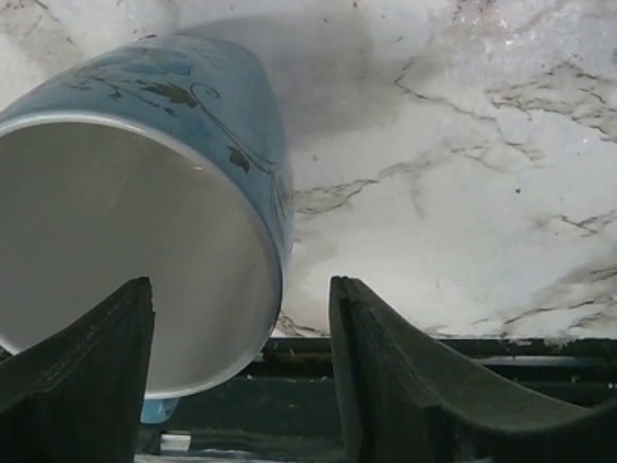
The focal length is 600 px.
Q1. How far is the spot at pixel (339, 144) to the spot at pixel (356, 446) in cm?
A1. 13.5 cm

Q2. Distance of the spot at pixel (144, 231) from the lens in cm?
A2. 20.0 cm

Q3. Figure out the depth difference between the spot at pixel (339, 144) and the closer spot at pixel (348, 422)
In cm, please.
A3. 10.0 cm

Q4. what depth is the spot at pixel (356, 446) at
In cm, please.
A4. 11.4 cm

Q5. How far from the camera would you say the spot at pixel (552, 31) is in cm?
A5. 20.0 cm

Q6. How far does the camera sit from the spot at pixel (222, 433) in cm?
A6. 32.5 cm

